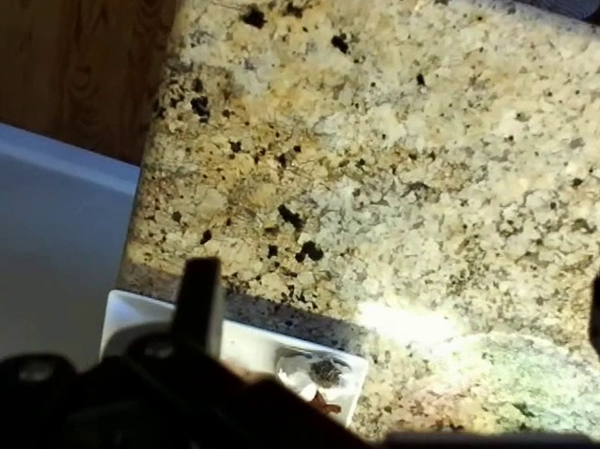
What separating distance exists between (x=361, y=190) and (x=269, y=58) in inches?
5.91

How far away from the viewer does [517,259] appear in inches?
26.09

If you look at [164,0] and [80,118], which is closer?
[164,0]

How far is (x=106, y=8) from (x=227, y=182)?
3.546 feet

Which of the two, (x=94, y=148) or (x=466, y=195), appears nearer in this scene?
(x=466, y=195)

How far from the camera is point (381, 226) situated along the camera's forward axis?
668 mm

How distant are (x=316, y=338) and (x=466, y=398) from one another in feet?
0.558

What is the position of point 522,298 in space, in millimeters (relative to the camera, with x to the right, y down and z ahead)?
(217, 73, 677)

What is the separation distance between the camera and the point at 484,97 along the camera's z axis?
0.609m

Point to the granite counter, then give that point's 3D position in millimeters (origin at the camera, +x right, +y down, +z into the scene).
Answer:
(476, 126), at (157, -88, 619)

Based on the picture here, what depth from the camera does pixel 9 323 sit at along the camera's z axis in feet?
3.470

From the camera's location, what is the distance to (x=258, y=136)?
0.649 m

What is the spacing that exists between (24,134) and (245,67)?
4.104ft

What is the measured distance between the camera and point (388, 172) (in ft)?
2.117

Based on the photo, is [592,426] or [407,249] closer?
[407,249]

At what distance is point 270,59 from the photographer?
0.620m

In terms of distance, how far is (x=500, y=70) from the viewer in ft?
1.965

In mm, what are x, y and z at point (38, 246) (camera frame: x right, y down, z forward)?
(-492, 43, 1284)
